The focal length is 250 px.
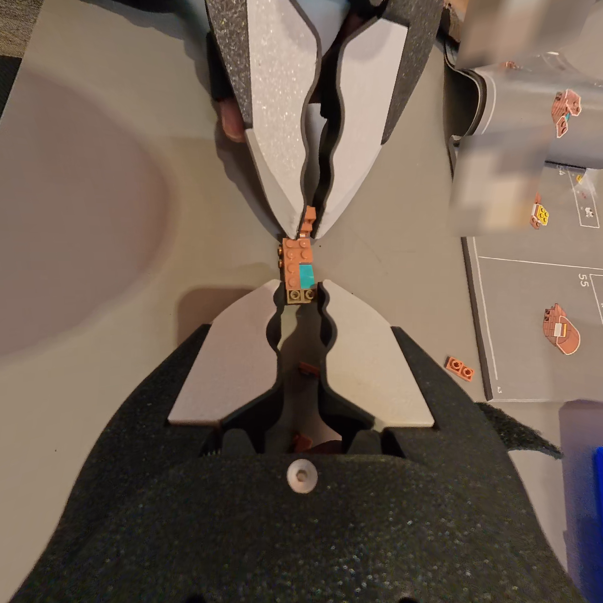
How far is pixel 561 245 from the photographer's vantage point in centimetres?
19.1

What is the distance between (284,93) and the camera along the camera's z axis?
0.337 ft

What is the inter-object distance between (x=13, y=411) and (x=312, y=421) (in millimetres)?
141

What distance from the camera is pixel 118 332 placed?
0.432ft

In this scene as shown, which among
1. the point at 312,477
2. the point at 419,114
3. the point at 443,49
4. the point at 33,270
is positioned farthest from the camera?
the point at 443,49

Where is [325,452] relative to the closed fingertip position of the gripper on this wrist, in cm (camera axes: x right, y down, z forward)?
(1.3, 8.9, -1.1)

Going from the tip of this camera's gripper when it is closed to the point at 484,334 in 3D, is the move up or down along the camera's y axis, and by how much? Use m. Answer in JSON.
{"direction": "down", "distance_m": 0.031}

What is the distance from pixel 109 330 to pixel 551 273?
28.8cm

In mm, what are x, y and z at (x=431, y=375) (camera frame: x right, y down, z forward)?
(39, 22, 76)

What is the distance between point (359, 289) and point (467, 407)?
9.9 centimetres

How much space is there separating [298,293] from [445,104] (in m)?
0.217

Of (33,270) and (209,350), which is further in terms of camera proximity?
(33,270)

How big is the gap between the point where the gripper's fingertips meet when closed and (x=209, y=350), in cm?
7.3

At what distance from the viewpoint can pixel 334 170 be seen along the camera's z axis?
123mm

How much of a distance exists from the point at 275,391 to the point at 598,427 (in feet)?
0.738

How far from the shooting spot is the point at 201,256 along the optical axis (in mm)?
149

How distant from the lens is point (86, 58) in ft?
0.550

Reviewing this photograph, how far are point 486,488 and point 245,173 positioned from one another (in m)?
0.184

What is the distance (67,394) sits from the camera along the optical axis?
0.122 metres

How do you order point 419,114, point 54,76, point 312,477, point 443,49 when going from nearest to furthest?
point 312,477, point 54,76, point 419,114, point 443,49

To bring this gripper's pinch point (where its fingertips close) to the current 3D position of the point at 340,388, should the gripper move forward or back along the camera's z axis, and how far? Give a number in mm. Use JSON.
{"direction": "back", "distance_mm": 73}

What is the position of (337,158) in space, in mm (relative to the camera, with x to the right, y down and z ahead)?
(17, -68, 121)

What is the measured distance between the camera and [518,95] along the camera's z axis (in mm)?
172

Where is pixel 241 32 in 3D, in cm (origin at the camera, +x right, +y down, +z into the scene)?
(-2.1, -9.6, 9.1)

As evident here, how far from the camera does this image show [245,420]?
0.218 ft

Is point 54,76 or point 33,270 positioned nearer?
point 33,270

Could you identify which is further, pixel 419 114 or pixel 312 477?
pixel 419 114
